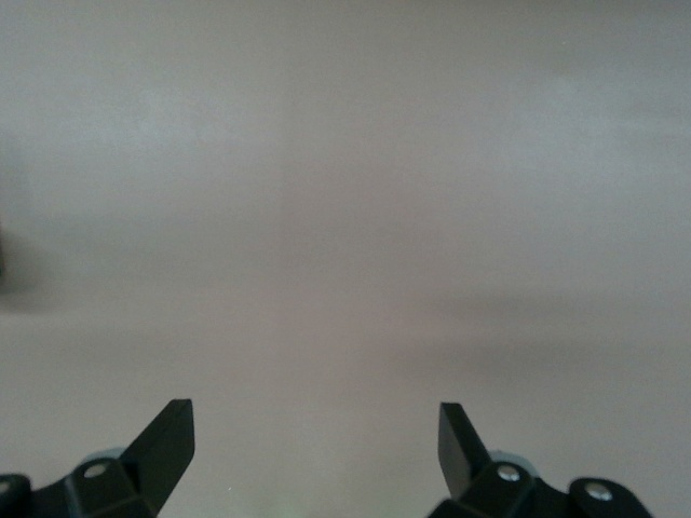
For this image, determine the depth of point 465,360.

600mm

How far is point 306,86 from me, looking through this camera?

533mm

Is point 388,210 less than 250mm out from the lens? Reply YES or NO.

NO

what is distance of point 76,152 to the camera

541mm

